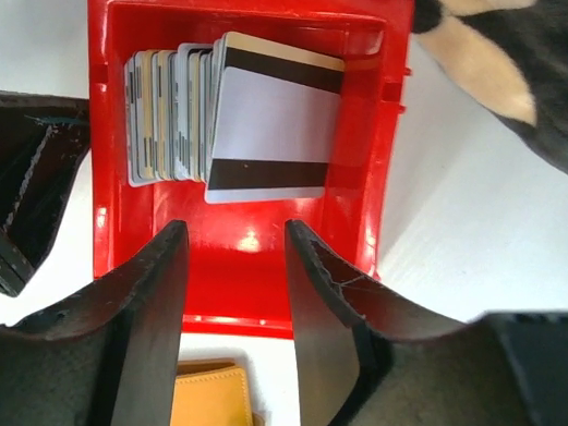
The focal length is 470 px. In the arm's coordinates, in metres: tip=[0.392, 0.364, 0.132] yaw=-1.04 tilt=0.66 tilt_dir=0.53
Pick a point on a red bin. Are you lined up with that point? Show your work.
Red bin: pixel (147, 13)
Where the gripper would land if lowered vertically: (236, 189)
Gap right in the image: about -0.033 m
Gap up in the image: about 0.070 m
Image right, in the arm's axes = (cos(yaw), sin(yaw)) = (cos(-1.04), sin(-1.04)) = (0.506, -0.862)
Image up, in the arm's axes = (-sin(yaw), cos(yaw)) = (0.862, 0.506)
Move = gap right * image right + gap up * image up = -0.033 * (0.506, -0.862) + 0.070 * (0.862, 0.506) = (0.044, 0.064) m
Goal = tip + move = (0.392, 0.364) + (0.044, 0.064) = (0.436, 0.428) m
Length of the move = sqrt(0.044^2 + 0.064^2) = 0.078 m
Lined up (within 0.02 m)? 0.078 >= 0.02, so no
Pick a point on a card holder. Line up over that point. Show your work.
Card holder: pixel (212, 408)
Where the gripper would land if lowered vertically: (236, 189)
Gap right in the image: about -0.016 m
Gap up in the image: about -0.158 m
Image right, in the arm's axes = (cos(yaw), sin(yaw)) = (cos(-1.04), sin(-1.04)) = (0.506, -0.862)
Image up, in the arm's axes = (-sin(yaw), cos(yaw)) = (0.862, 0.506)
Move = gap right * image right + gap up * image up = -0.016 * (0.506, -0.862) + (-0.158) * (0.862, 0.506) = (-0.144, -0.066) m
Goal = tip + move = (0.392, 0.364) + (-0.144, -0.066) = (0.248, 0.298) m
Length of the move = sqrt((-0.144)^2 + (-0.066)^2) = 0.158 m
Already lined up (within 0.02 m)? 0.158 >= 0.02, so no
